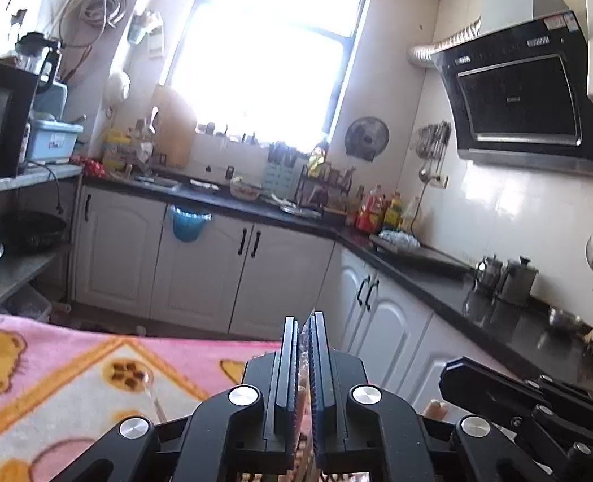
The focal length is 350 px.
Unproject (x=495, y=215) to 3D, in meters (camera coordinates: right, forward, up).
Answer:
(0.927, 1.440, 0.124)

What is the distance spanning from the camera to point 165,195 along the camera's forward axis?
1.475m

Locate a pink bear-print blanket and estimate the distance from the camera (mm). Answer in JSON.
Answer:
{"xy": [33, 412], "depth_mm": 338}

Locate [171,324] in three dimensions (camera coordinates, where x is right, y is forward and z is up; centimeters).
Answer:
(-62.6, 164.0, -41.9)

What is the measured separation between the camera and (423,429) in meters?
0.065

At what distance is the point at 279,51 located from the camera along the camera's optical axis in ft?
6.799

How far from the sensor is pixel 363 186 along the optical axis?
2230 millimetres

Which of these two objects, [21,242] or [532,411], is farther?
[21,242]

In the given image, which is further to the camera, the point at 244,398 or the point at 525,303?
the point at 525,303

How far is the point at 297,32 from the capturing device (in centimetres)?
207.0

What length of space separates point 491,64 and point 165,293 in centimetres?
181.7

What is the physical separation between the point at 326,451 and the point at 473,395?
0.095m

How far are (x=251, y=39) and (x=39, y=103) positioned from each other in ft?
4.635

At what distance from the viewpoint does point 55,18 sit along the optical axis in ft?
3.561

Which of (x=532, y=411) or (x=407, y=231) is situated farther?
(x=407, y=231)

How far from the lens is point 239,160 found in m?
2.066

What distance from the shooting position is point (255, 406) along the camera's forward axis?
0.075 metres

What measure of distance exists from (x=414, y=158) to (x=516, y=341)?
1691 mm
